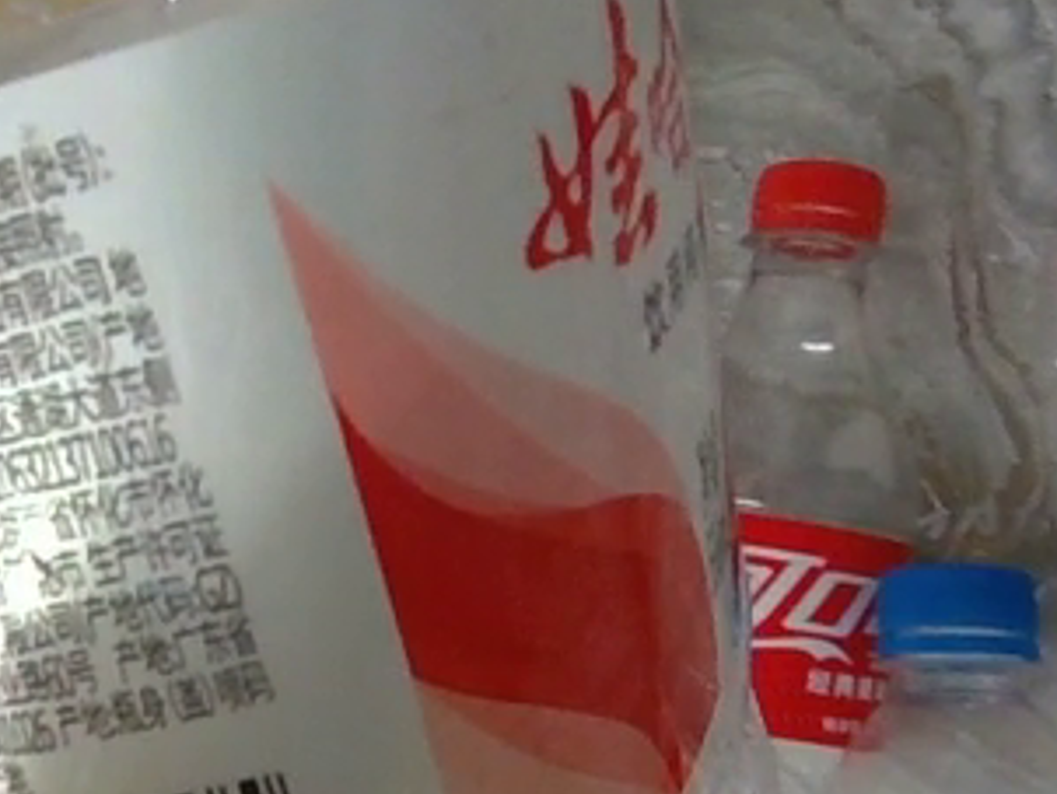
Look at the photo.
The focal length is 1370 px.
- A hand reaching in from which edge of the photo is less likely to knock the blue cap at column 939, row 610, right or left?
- left
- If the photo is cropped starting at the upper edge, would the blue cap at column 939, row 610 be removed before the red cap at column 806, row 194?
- no
